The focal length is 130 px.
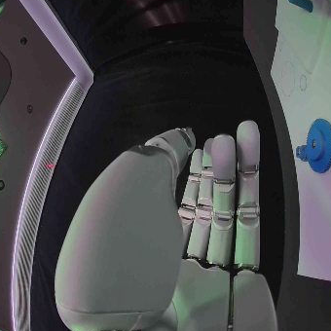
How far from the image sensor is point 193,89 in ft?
2.816

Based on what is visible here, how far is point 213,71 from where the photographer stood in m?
0.849

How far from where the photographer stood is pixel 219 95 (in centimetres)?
77.2

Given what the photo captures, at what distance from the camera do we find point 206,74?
864 mm

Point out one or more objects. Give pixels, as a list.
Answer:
- blue gear (320, 146)

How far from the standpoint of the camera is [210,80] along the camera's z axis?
2.732 ft

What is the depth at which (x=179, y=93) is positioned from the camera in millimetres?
892

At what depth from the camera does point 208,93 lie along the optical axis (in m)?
0.804

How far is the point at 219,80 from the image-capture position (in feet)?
2.651
